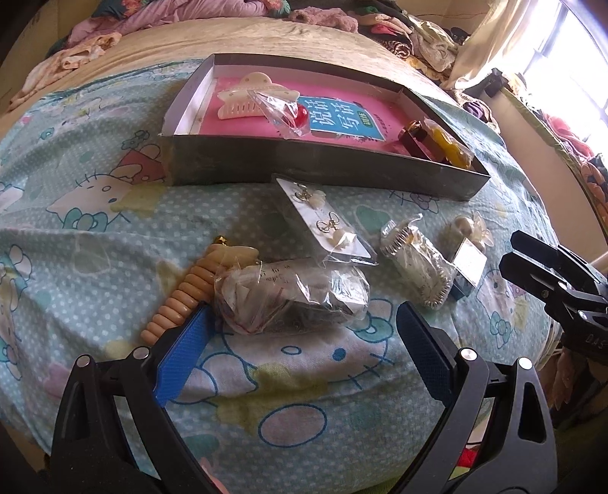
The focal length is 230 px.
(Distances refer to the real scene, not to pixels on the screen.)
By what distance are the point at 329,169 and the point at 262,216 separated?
0.179 feet

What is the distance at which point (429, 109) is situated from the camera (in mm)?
260

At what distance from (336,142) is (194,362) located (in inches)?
7.86

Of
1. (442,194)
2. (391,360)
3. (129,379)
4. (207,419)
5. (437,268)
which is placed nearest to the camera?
(129,379)

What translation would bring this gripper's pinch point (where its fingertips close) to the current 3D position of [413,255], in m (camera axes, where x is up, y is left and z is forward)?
(0.026, -0.069, 0.006)

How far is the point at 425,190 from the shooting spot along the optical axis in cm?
18.8

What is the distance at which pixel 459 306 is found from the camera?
0.485 ft

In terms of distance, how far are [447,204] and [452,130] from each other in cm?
11.7

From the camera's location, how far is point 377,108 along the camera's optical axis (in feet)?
0.91

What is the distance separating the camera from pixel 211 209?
13.0cm

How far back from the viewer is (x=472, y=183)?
0.19 m

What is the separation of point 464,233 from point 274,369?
18.1 cm

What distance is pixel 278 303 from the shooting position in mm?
101

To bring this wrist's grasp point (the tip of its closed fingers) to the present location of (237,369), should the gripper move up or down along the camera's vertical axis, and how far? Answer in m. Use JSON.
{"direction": "down", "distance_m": 0.023}

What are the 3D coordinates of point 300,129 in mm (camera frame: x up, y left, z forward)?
(68, 2, 130)

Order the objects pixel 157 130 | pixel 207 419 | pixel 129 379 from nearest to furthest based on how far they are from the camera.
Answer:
pixel 129 379, pixel 207 419, pixel 157 130

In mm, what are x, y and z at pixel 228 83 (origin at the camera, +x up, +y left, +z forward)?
(201, 95, 235)

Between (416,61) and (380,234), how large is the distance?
5.766 feet

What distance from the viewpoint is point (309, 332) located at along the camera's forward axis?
4.44 inches

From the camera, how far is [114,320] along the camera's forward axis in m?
0.09

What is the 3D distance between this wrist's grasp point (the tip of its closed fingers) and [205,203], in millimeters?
83

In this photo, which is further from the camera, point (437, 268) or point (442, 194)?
point (442, 194)

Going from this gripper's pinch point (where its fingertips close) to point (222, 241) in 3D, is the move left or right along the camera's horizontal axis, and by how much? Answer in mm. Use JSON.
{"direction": "left", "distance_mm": 45}

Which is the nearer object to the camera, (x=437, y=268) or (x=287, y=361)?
(x=287, y=361)

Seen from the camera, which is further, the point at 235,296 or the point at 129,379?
the point at 235,296

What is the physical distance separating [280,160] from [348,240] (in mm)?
64

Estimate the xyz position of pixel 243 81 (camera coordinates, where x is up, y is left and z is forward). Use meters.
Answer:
(0.154, 0.057, 0.180)
